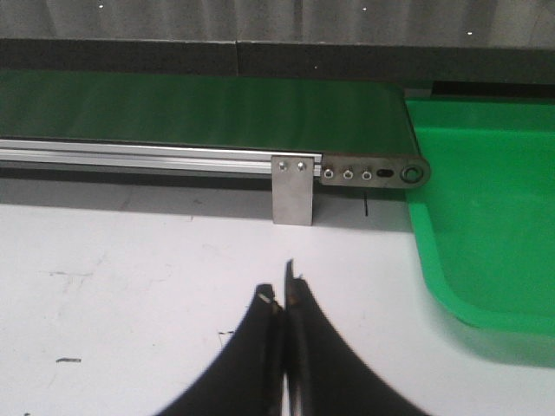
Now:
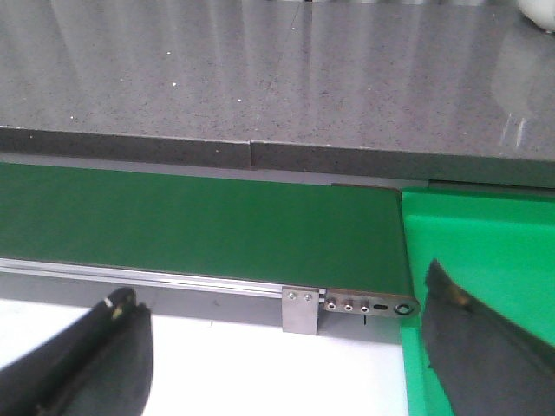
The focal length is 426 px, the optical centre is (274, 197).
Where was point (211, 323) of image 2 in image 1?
[191, 218]
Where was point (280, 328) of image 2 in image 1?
[271, 221]
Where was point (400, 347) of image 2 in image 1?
[408, 234]
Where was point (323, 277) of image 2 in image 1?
[320, 145]
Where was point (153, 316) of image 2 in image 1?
[125, 213]
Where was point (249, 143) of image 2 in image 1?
[235, 43]
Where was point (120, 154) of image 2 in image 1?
[94, 64]
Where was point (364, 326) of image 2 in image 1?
[366, 217]
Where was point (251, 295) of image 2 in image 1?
[235, 170]
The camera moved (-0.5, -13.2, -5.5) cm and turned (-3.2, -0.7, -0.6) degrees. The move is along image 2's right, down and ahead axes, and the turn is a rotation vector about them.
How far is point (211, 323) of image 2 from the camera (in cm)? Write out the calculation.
Same point in image 1: (191, 218)
Lens distortion: small
Without the rotation = (191, 218) rotated by (3.2, 0.7, 0.6) degrees = (196, 193)
Shift in y = 193 - 323 = -130 px
Pixels from centre = 193 - 197 = -4 px
Depth = (focal length × move down - pixels from centre × move ahead) / shift = (426 × (-13.2) - (-4) × (-5.5)) / (-130) = (-5623.2 - 22) / (-130) = -5645.2 / (-130) = 43.4 cm
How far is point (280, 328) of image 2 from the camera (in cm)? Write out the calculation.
Same point in image 1: (271, 221)
Lens distortion: small
Without the rotation = (271, 221) rotated by (3.2, 0.7, 0.6) degrees = (276, 197)
Shift in y = 197 - 328 = -131 px
Pixels from centre = 197 - 197 = 0 px
Depth = (focal length × move down - pixels from centre × move ahead) / shift = (426 × (-13.2) - 0 × (-5.5)) / (-131) = (-5623.2 - 0) / (-131) = -5623.2 / (-131) = 42.9 cm
